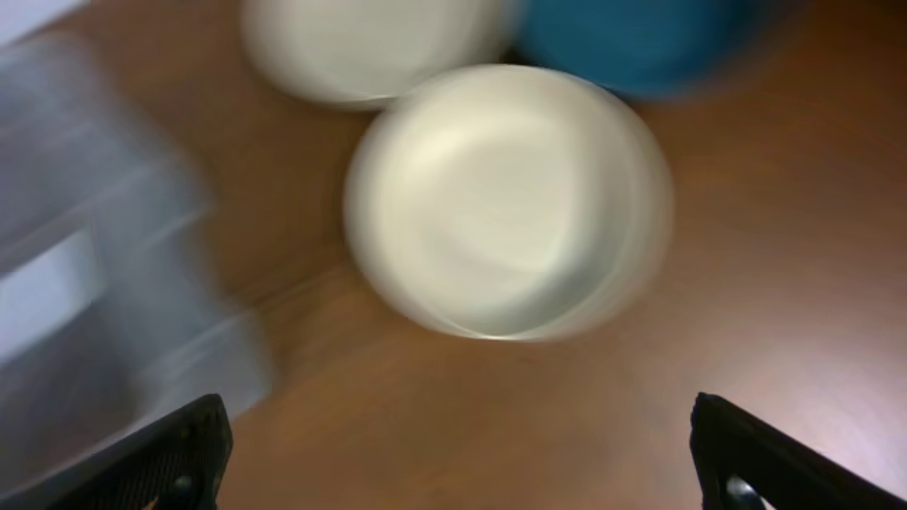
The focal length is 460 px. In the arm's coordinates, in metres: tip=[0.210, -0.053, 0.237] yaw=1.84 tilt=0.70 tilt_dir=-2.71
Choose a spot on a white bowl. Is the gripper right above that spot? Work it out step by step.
White bowl: at (508, 189)
Spot straight below the gripper: (495, 388)
Error right in the image ≈ 0.012 m
Error up in the image ≈ 0.154 m
Image right, in the arm's axes = (cos(yaw), sin(yaw)) = (cos(1.84), sin(1.84)) = (-0.266, 0.964)
Image up, in the arm's axes = (-sin(yaw), cos(yaw)) = (-0.964, -0.266)
Move = error right × image right + error up × image up = 0.012 × (-0.266, 0.964) + 0.154 × (-0.964, -0.266) = (-0.152, -0.029) m
Goal = tip + move = (0.210, -0.053) + (-0.152, -0.029) = (0.058, -0.082) m
Length of the move = √((-0.152)² + (-0.029)²) = 0.155 m
Lined up (within 0.02 m)? 0.155 ≥ 0.02, so no
